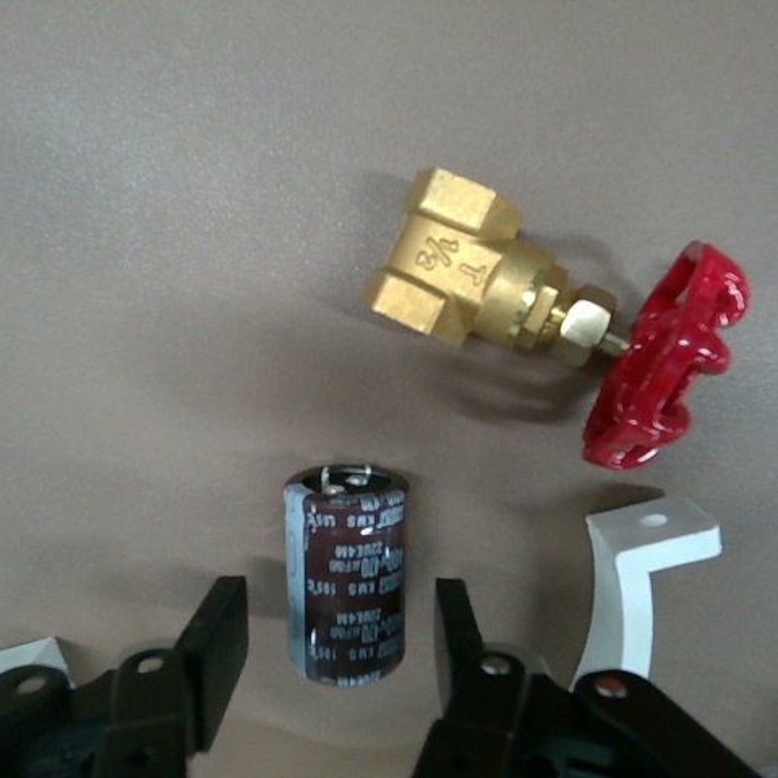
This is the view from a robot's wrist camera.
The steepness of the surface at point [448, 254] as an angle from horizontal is 14°.
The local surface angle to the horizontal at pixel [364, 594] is 19°.
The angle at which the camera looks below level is 81°.
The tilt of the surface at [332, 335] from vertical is 90°.
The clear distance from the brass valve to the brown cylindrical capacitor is 36 mm.
